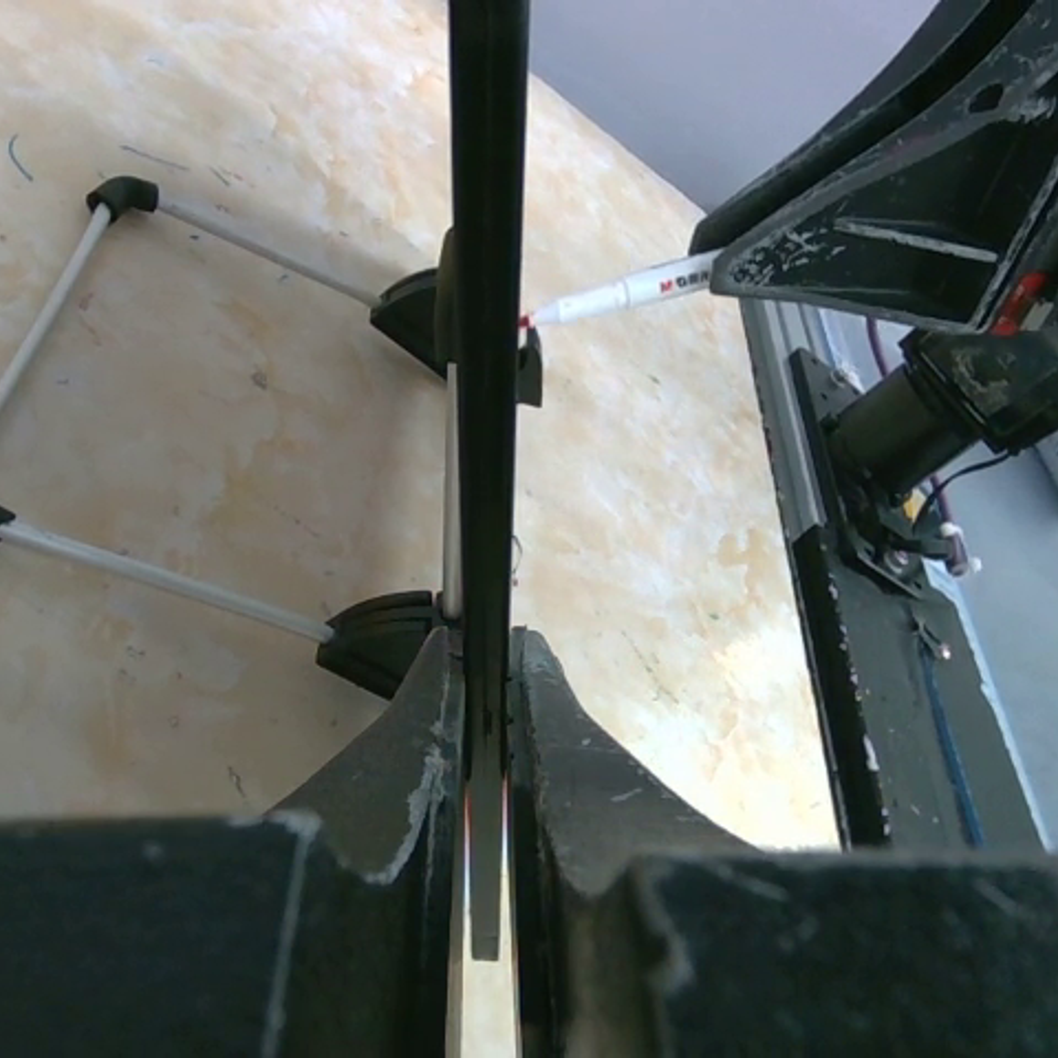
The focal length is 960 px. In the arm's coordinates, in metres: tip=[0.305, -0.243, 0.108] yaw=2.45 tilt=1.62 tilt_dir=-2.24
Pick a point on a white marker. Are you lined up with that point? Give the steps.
White marker: at (682, 276)
Going straight down, the gripper lands at: (248, 883)
Offset right in the image ≈ 0.064 m
Offset up in the image ≈ 0.155 m
Image right, in the arm's axes = (cos(yaw), sin(yaw)) = (cos(2.45), sin(2.45)) = (-0.770, 0.638)
Image up, in the arm's axes = (-sin(yaw), cos(yaw)) = (-0.638, -0.770)
Move = offset right × image right + offset up × image up = 0.064 × (-0.770, 0.638) + 0.155 × (-0.638, -0.770) = (-0.148, -0.079) m
New position = tip + move = (0.305, -0.243) + (-0.148, -0.079) = (0.157, -0.322) m
Length of the move = √((-0.148)² + (-0.079)²) = 0.168 m
Lined up (within 0.02 m)? 0.168 ≥ 0.02, so no
